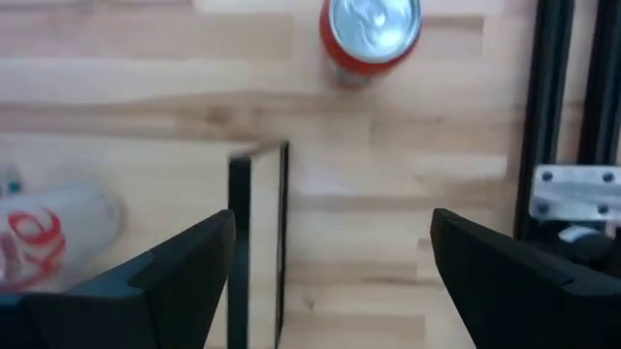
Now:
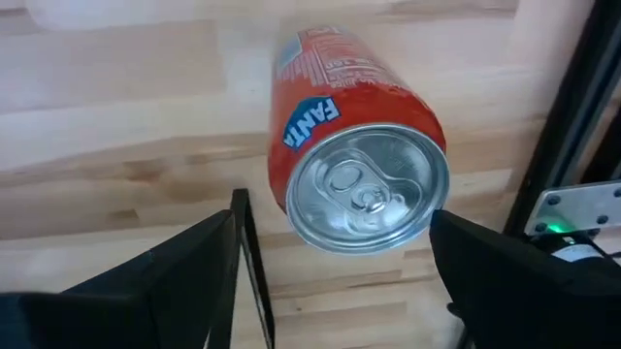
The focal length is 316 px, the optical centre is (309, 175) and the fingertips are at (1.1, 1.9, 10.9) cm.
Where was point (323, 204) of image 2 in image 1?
[350, 22]
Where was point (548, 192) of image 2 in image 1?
[540, 168]
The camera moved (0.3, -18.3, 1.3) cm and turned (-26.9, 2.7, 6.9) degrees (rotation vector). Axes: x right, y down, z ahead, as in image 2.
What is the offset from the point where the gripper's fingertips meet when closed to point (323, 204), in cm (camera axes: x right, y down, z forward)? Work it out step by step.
In image 1: (350, 22)
Lens distortion: small
Without the rotation = (350, 22) rotated by (26.9, -2.7, -6.9) degrees = (311, -244)
Disparity in y = -244 − 204 = -448 px
Pixels from centre = -244 − 175 = -419 px
Depth = (focal length × move down − pixels from centre × move ahead) / disparity = (316 × (-18.3) − (-419) × 1.3) / (-448) = (-5782.8 − (-544.7)) / (-448) = -5238.1 / (-448) = 11.7 cm
Right of the camera = (x − centre x) × depth / focal length = (323 − 309) × 11.7 / 316 = 0.5 cm
Down from the camera = (y − centre y) × depth / focal length = (204 − 175) × 11.7 / 316 = 1.1 cm
From the fingertips = (right, down, depth) − fingertips = (0.5, 1.1, 11.7) − (1.1, 1.9, 10.9) = (-0.6, -0.8, 0.8) cm
If I closed now, would that point be between the fingertips? maybe
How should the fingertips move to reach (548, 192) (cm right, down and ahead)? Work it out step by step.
In image 1: (540, 168)
Lens distortion: small
Without the rotation = (540, 168) rotated by (26.9, -2.7, -6.9) degrees = (539, -23)
Disparity in y = -23 − 192 = -215 px
Pixels from centre = -23 − 175 = -198 px
Depth = (focal length × move down − pixels from centre × move ahead) / disparity = (316 × (-18.3) − (-198) × 1.3) / (-215) = (-5782.8 − (-257.4)) / (-215) = -5525.4 / (-215) = 25.7 cm
Right of the camera ≈ 19.7 cm
Down from the camera ≈ 1.4 cm
From the fingertips = (right, down, depth) − fingertips = (19.7, 1.4, 25.7) − (1.1, 1.9, 10.9) = (18.6, -0.5, 14.8) cm
If I closed now, would that point be between the fingertips? no
